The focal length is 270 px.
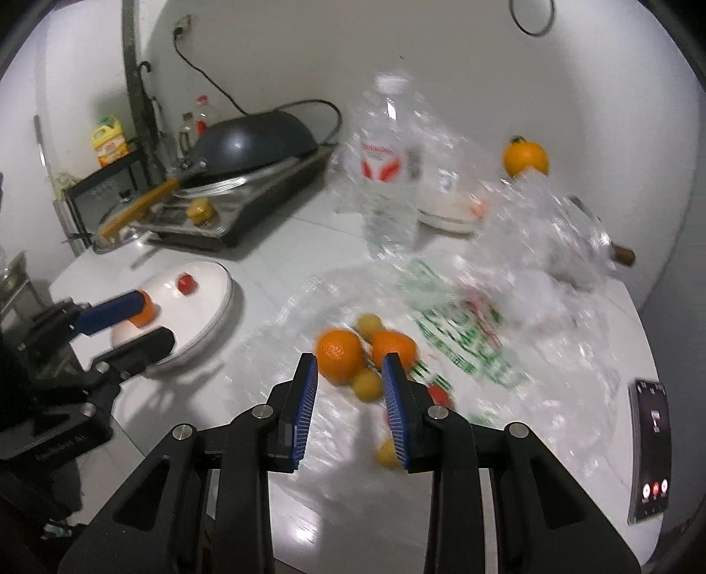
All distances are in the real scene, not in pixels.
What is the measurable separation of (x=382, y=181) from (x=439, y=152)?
138 millimetres

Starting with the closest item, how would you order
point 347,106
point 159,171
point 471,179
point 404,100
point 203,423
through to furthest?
point 203,423
point 404,100
point 471,179
point 347,106
point 159,171

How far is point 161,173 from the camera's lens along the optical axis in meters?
0.85

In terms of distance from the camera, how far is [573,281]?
196 mm

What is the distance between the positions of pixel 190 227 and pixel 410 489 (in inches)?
16.19

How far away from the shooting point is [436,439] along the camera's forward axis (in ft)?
0.23

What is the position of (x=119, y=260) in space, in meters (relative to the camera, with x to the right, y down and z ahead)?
(-0.505, -0.063, 0.437)

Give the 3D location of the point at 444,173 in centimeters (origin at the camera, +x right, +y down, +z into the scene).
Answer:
(14.0, -17.0, 35.7)

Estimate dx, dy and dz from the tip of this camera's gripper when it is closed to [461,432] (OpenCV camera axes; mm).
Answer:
(32, 6, -62)

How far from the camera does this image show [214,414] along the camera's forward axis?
20.0cm

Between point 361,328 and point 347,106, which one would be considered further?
point 347,106

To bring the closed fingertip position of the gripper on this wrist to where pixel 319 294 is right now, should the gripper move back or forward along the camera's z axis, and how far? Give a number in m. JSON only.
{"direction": "forward", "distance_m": 0.115}

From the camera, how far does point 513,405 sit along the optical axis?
0.18 m

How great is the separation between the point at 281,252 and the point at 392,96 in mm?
259

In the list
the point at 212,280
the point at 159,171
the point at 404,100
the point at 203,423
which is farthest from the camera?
the point at 159,171

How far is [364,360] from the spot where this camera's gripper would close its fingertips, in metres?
0.09

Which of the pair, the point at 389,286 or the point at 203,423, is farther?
the point at 389,286

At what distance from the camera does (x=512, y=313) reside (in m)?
0.22

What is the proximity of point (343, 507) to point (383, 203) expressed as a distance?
294mm

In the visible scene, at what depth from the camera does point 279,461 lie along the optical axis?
63 mm

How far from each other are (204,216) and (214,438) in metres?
0.34

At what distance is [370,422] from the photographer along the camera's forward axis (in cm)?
19.4

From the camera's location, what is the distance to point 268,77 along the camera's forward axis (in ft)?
1.80

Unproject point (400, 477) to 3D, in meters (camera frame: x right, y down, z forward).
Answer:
(0.037, 0.134, 0.157)

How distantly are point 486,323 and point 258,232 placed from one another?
0.37 m

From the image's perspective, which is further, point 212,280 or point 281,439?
point 212,280

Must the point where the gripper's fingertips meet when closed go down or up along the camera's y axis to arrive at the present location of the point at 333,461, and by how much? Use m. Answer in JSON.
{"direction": "down", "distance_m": 0.090}
